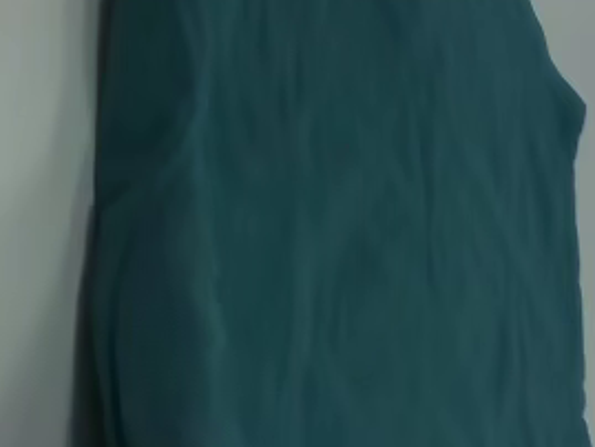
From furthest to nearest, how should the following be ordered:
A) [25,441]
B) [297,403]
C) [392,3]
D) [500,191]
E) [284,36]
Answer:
1. [500,191]
2. [392,3]
3. [284,36]
4. [297,403]
5. [25,441]

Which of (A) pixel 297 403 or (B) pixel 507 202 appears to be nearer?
(A) pixel 297 403

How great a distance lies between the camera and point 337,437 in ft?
1.263

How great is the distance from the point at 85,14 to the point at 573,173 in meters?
0.603

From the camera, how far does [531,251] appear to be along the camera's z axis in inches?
28.15

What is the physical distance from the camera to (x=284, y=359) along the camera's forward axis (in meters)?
0.347

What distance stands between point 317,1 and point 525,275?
27.5 cm

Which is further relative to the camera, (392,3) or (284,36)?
(392,3)

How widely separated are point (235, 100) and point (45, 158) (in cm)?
9.9

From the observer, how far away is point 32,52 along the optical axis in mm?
271

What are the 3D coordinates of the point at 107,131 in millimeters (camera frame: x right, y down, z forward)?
(-41, -20, 291)

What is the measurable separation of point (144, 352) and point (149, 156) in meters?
0.047

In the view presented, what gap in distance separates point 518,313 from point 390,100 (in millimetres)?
178

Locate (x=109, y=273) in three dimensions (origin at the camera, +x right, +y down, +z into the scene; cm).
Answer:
(-3.9, 1.0, 27.5)

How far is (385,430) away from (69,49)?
19.2 centimetres

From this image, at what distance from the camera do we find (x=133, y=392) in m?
0.260

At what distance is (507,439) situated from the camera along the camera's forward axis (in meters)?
0.581

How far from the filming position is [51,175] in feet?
0.882

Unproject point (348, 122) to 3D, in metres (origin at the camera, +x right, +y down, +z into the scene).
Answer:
(0.017, -0.034, 0.456)

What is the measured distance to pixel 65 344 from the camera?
0.261 m

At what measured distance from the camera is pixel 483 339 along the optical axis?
1.891 ft

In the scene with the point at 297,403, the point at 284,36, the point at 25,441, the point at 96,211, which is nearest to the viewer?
the point at 25,441

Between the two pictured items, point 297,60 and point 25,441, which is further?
point 297,60
